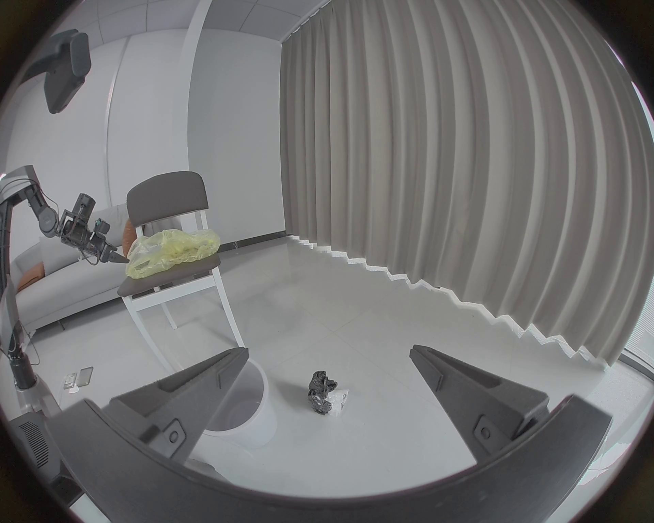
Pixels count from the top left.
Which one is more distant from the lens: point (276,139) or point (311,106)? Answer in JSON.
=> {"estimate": "point (276,139)"}
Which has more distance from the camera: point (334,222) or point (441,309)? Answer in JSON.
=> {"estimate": "point (334,222)"}
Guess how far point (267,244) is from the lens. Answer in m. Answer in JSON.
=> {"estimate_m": 2.17}
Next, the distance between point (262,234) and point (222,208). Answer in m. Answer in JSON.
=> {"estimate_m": 0.61}
